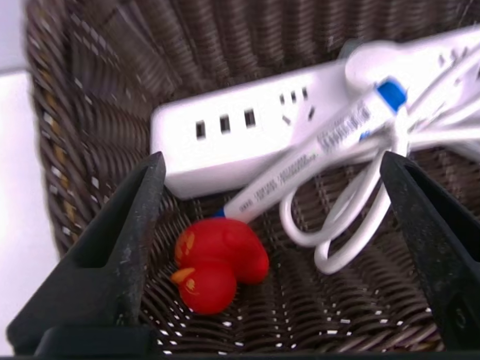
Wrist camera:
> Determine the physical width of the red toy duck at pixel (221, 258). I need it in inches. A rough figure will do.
That'd be about 2in.
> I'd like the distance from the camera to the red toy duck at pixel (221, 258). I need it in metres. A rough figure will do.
Maybe 0.16m.
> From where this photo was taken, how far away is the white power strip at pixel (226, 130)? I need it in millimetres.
The camera is 181mm from the white power strip at pixel (226, 130).
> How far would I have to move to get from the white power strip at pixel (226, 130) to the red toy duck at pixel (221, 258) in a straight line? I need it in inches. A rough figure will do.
They're about 3in apart.
